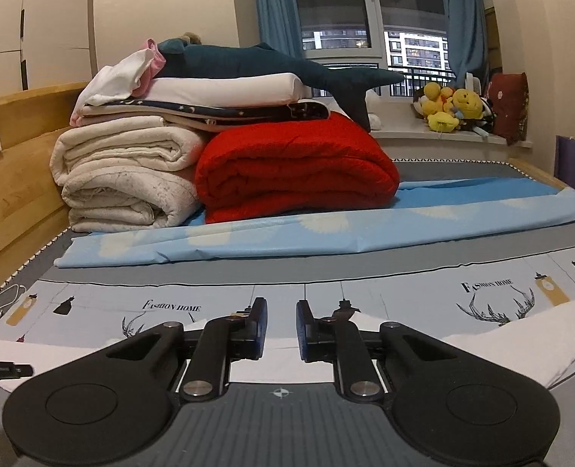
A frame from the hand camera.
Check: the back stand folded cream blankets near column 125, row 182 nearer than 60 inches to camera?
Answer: yes
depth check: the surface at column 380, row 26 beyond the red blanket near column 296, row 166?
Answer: yes
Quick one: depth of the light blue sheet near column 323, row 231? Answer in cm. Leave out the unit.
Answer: 67.0
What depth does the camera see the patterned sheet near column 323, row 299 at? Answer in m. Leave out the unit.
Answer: 0.485
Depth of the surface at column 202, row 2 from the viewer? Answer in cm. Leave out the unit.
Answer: 93.2
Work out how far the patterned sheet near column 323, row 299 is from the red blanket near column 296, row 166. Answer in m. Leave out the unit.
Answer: 0.369
